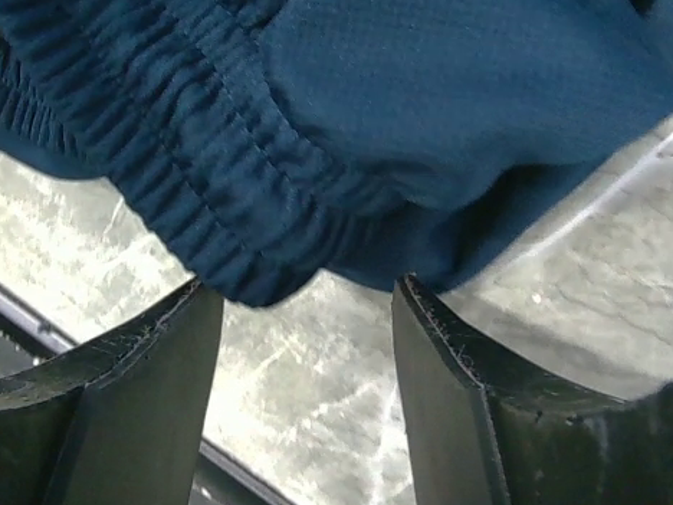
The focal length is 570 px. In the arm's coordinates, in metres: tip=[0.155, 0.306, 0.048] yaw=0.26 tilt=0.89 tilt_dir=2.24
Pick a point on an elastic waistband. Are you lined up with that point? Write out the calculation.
Elastic waistband: at (213, 164)
Spot straight below the gripper: (305, 288)
Offset right in the picture ≈ 0.000 m
Offset up in the picture ≈ 0.032 m
Picture right, in the arm's axes = (cos(yaw), sin(yaw)) = (cos(0.26), sin(0.26)) = (0.966, 0.257)
Picture up, in the arm's axes = (-sin(yaw), cos(yaw)) = (-0.257, 0.966)
Move = offset right * picture right + offset up * picture up = 0.000 * (0.966, 0.257) + 0.032 * (-0.257, 0.966) = (-0.008, 0.031) m
New position = tip + move = (0.155, 0.306) + (-0.008, 0.031) = (0.147, 0.337) m
Distance to move = sqrt((-0.008)^2 + 0.031^2) = 0.032 m
Lined up (within 0.02 m)? 0.032 >= 0.02, so no
